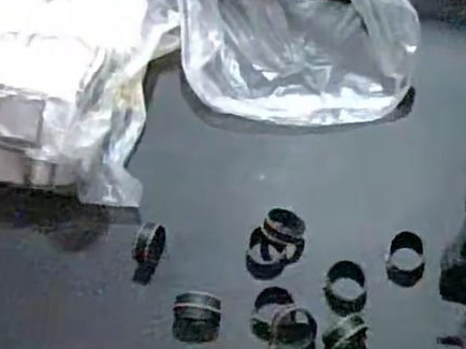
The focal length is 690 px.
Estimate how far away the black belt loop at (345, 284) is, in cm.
50.2
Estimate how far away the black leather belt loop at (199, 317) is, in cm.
51.2
